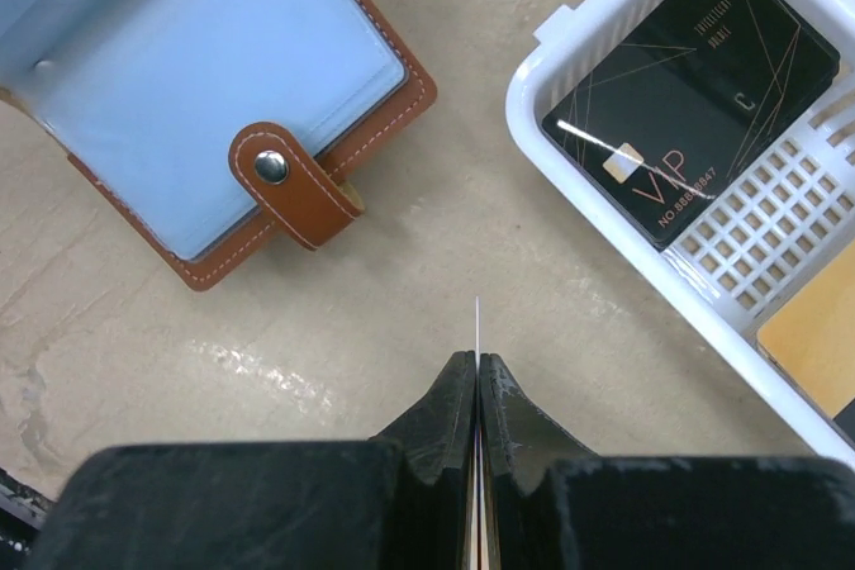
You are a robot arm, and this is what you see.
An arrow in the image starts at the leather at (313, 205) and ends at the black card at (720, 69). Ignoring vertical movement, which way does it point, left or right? right
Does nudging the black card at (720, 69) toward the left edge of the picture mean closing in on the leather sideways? yes
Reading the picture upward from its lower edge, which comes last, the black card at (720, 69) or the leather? the black card
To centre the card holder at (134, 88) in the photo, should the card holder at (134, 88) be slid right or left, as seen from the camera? right
